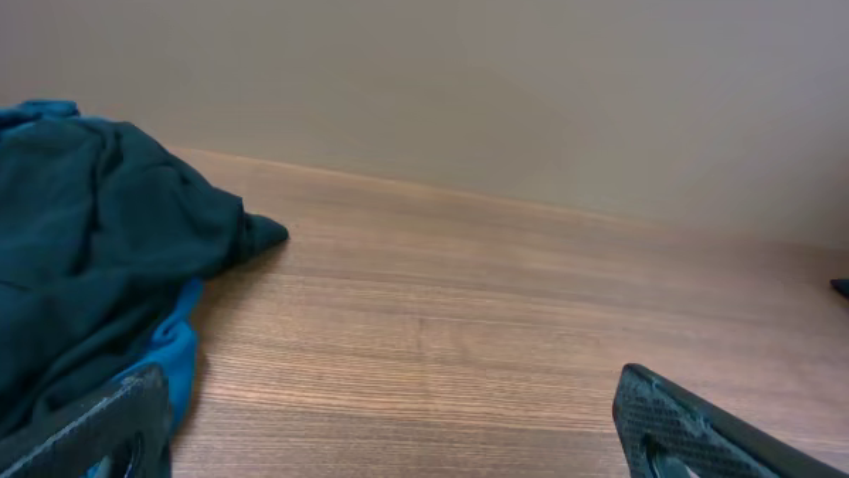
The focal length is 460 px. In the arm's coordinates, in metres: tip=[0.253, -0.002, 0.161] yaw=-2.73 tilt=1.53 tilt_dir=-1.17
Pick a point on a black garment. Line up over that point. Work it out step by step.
Black garment: pixel (85, 223)
Going straight down, the gripper lands: below the picture
Error right in the picture ≈ -0.178 m
Error up in the picture ≈ 0.181 m
Picture right, in the arm's axes = (cos(yaw), sin(yaw)) = (cos(-2.73), sin(-2.73)) = (-0.916, -0.400)
Picture up, in the arm's axes = (-sin(yaw), cos(yaw)) = (0.400, -0.916)
Move = error right × picture right + error up × picture up = -0.178 × (-0.916, -0.400) + 0.181 × (0.400, -0.916) = (0.235, -0.095) m
New position = tip + move = (0.253, -0.002) + (0.235, -0.095) = (0.488, -0.097) m
Distance to move = √(0.235² + (-0.095)²) = 0.253 m
Lined up before the move (within 0.02 m)? 0.253 ≥ 0.02, so no
